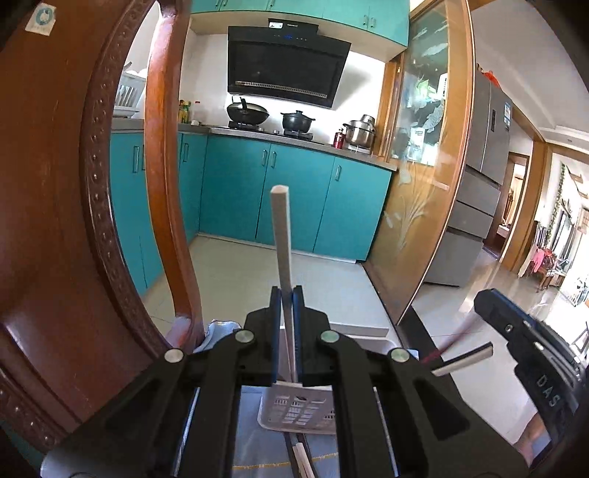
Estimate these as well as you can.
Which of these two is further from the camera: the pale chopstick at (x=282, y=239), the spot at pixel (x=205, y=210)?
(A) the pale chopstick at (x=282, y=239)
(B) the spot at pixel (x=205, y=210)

B

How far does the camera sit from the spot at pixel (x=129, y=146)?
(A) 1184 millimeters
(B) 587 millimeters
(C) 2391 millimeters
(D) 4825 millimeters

B

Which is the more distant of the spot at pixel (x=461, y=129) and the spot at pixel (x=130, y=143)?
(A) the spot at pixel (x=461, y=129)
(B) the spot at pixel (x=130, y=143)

A

